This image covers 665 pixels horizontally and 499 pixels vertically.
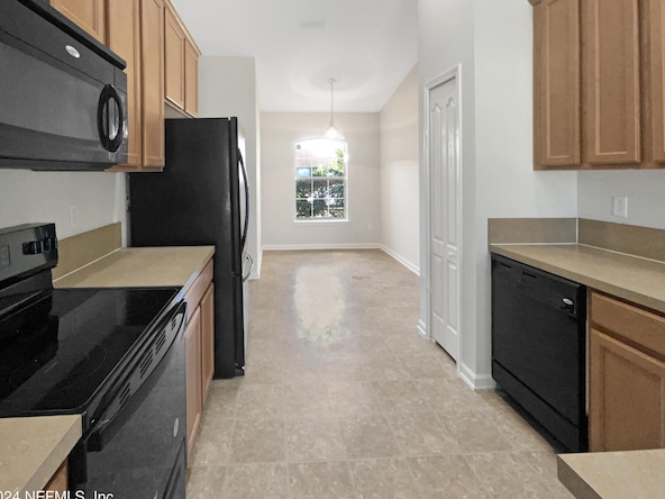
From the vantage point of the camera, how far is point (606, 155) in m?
2.28

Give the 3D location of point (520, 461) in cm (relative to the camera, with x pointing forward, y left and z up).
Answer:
(219, -87, -98)

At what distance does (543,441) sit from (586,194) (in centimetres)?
146

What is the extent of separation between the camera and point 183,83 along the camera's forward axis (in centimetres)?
402

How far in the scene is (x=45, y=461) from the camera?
0.71m

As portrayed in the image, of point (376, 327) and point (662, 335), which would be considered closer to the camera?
point (662, 335)

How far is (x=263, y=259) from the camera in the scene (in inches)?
343

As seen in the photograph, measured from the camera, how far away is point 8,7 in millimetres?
964

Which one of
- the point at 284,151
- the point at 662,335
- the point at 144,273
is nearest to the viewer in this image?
the point at 662,335

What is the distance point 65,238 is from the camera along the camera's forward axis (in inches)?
84.2

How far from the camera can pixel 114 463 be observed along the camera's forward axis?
0.98 metres

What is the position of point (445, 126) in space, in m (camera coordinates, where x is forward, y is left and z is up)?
(3.41, -0.81, 0.89)

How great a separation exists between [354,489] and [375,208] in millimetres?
8138

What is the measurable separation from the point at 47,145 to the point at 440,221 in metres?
2.88

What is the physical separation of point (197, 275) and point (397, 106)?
6491mm

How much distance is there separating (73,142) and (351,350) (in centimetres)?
286

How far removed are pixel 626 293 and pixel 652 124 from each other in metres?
0.77

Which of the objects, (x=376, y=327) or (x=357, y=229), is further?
(x=357, y=229)

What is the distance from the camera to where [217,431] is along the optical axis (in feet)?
8.25

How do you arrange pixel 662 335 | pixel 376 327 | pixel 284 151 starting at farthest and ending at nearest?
pixel 284 151 → pixel 376 327 → pixel 662 335

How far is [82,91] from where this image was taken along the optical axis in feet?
4.40

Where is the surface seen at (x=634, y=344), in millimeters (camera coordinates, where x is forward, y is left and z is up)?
(1746, -1116, -351)

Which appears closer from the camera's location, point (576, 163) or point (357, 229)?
point (576, 163)
